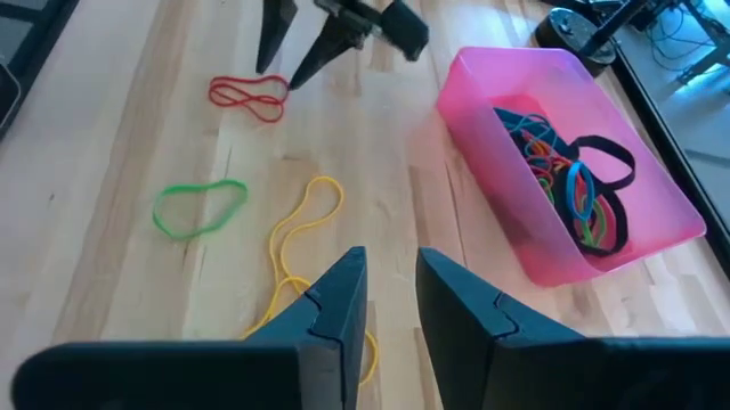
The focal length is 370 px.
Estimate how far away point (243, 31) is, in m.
0.39
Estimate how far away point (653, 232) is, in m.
0.40
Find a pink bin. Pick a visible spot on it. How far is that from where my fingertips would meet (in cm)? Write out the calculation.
Where the fingertips would meet: at (400, 267), depth ≈ 10.9 cm
Pink bin: at (522, 80), depth ≈ 46.7 cm
Ahead = object depth - fingertip depth = 46.7 - 10.9 = 35.8 cm
Right of the fingertips ≈ 19.0 cm
Down from the fingertips ≈ -17.5 cm
Total distance = sqrt(ahead^2 + right^2 + down^2) = sqrt(35.8^2 + 19.0^2 + (-17.5)^2) = 44.1 cm
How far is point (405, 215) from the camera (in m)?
0.34
